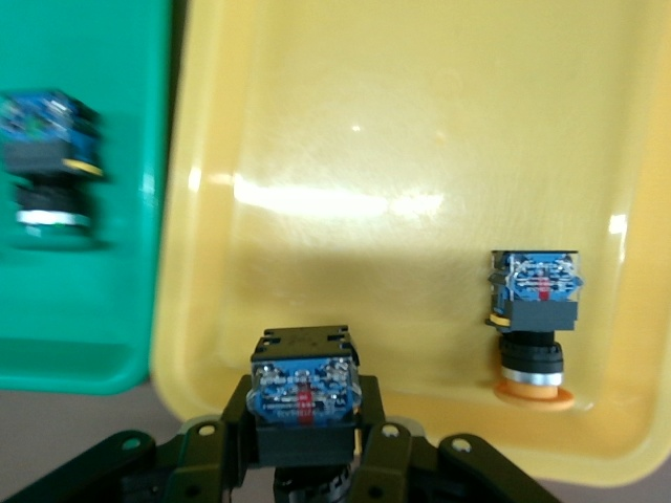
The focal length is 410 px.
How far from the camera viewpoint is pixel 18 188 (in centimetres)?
20.3

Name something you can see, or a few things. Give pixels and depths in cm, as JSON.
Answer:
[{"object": "yellow-capped button", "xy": [534, 315], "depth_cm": 19.7}]

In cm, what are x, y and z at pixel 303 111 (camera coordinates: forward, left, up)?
(22.3, 1.9, 7.8)

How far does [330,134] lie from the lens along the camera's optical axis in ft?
0.73

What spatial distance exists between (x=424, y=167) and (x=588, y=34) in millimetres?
114

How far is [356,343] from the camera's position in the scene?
0.750ft

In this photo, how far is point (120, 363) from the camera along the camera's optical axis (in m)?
0.22

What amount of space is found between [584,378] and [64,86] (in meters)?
0.34

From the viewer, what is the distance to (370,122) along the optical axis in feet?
0.73

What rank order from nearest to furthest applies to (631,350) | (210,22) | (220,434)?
(220,434) → (210,22) → (631,350)

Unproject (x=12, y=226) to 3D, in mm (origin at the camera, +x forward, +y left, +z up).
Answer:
(230, 187, 15)

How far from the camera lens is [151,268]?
20.8 cm

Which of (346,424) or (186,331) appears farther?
(186,331)

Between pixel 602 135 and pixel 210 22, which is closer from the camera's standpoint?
pixel 210 22

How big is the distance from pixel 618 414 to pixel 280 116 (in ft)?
0.80

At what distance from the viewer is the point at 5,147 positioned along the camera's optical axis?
0.657ft

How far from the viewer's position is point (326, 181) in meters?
0.23

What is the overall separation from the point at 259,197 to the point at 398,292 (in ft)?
0.31
